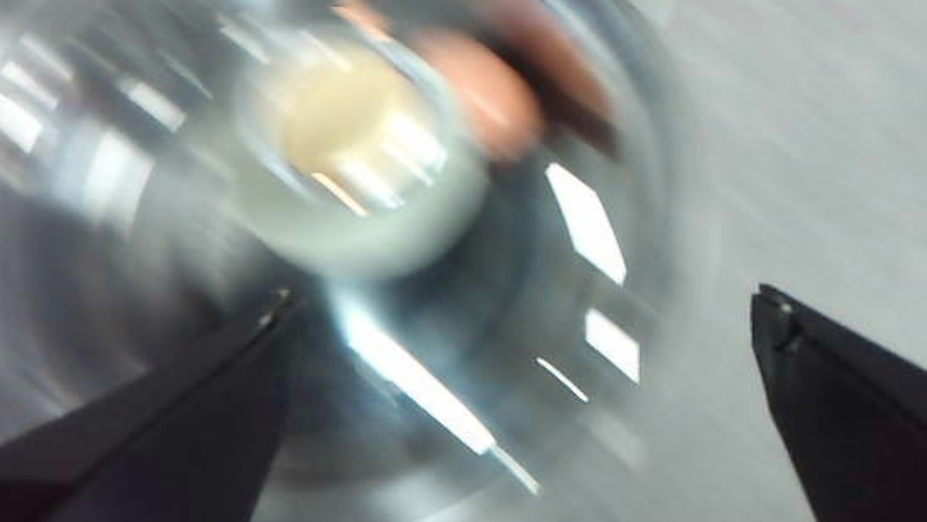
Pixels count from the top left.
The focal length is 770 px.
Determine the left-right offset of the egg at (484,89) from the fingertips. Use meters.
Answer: That's 0.018 m left.
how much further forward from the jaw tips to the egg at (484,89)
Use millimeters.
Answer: 194 mm ahead.
